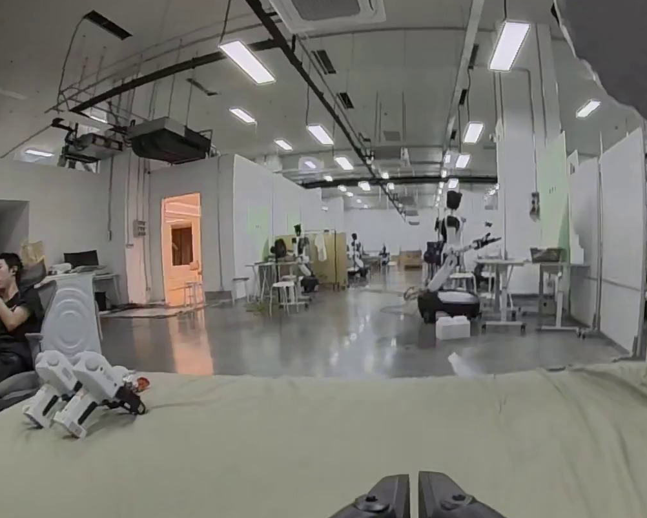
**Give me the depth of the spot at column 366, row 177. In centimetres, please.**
roughly 765.1 cm

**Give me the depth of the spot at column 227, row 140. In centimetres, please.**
roughly 780.1 cm

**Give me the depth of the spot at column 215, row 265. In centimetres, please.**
roughly 728.9 cm

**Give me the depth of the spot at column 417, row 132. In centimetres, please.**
roughly 780.7 cm

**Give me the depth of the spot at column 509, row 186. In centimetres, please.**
roughly 537.0 cm

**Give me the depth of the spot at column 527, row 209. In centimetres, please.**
roughly 519.6 cm

